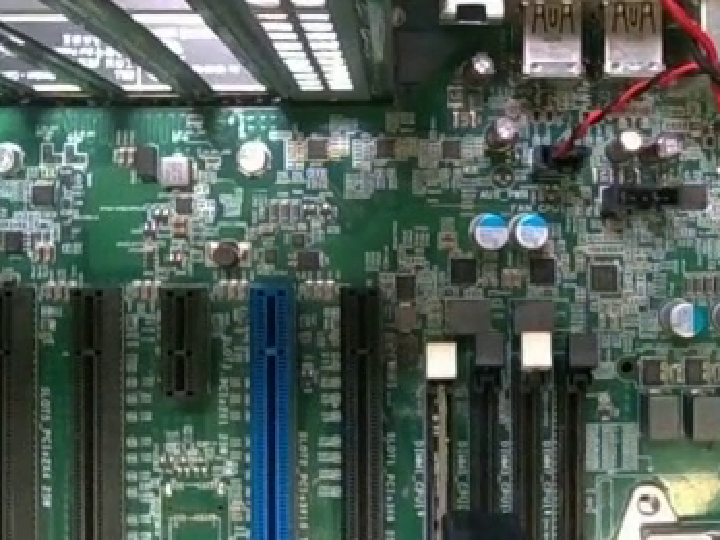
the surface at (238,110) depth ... 19.5 cm
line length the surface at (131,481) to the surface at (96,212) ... 6.4 cm
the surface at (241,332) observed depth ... 19.6 cm
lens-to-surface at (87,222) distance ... 19.7 cm
